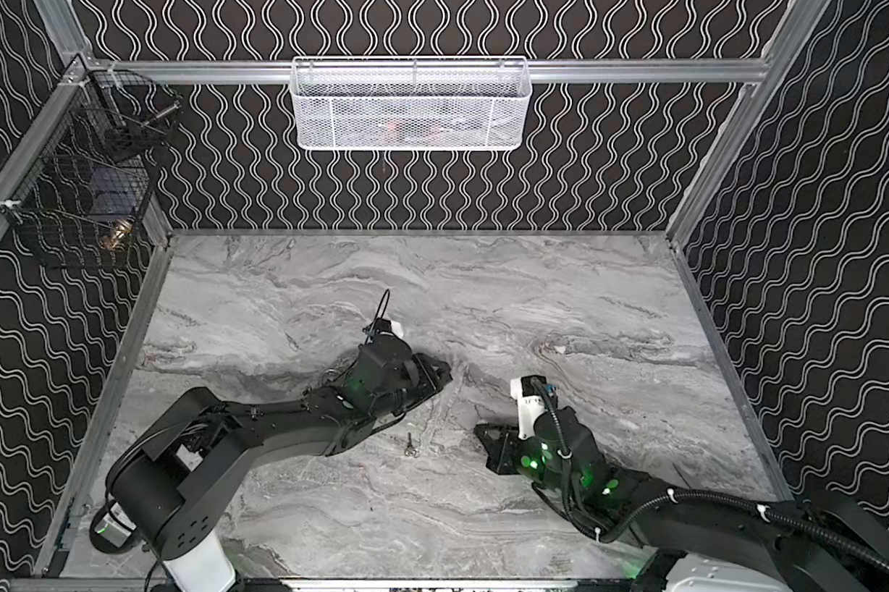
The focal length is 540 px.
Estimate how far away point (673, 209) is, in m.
1.222
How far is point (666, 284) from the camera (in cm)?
114.2
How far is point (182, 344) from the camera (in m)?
1.047
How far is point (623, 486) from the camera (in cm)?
65.0
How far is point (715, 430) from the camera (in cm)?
93.2
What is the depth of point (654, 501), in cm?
59.7
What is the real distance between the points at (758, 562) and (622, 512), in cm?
14.2
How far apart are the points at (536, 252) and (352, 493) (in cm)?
65.1
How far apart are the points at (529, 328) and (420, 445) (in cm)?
33.0
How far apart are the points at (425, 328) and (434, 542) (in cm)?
39.5
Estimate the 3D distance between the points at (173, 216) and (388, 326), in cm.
66.3
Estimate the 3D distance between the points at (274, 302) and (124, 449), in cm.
37.8
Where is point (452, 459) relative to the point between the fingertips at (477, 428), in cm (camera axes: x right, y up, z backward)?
-3.5, -6.3, -3.7
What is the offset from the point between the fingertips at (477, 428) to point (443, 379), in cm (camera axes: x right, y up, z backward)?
-5.6, 8.1, 2.0
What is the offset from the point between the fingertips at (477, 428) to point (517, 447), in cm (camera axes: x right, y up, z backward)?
4.2, -0.3, 9.9
